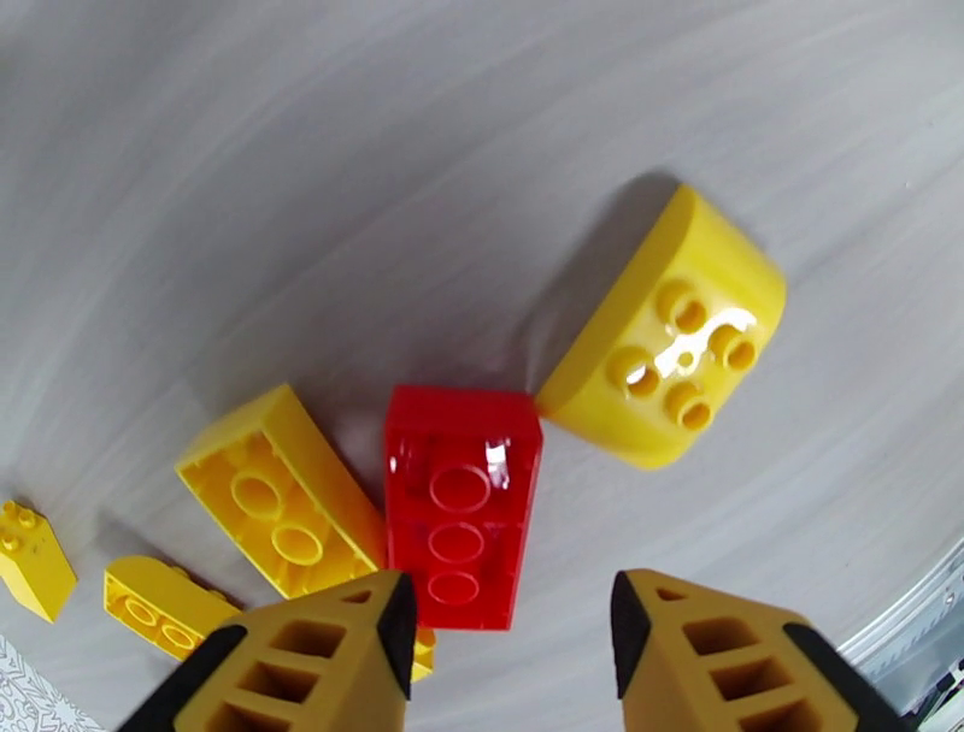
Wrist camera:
Operator: Find the true width of the red brick at 463,525.
Robot: 3.1 centimetres.
Operator: Find the depth of the curved yellow brick at 664,342.
Robot: 9.7 centimetres.
Operator: Depth estimate for the red brick at 463,525, please.
Robot: 10.6 centimetres.
